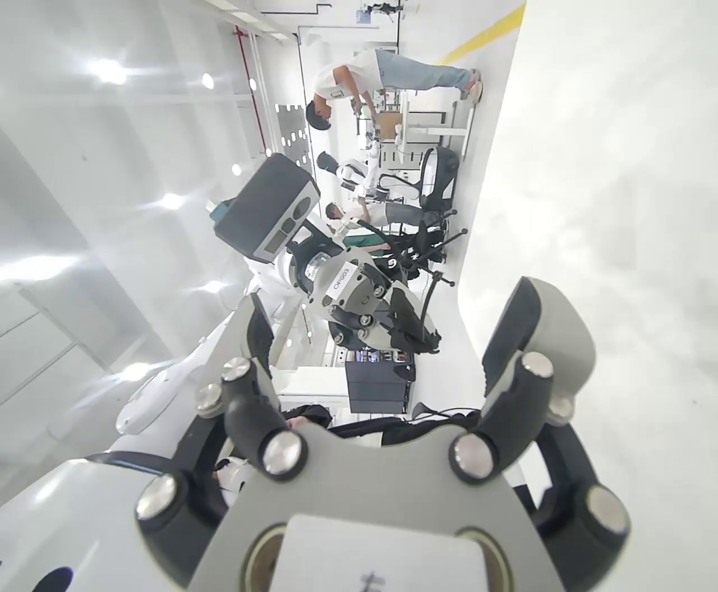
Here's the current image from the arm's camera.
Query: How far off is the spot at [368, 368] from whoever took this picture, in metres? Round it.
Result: 4.18 m
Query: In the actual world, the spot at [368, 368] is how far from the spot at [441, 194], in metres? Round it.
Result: 2.96 m
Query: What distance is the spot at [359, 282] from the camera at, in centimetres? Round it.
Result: 21 cm
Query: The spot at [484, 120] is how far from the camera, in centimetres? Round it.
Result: 211 cm
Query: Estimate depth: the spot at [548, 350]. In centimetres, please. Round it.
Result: 8 cm
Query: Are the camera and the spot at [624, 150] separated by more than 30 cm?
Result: no
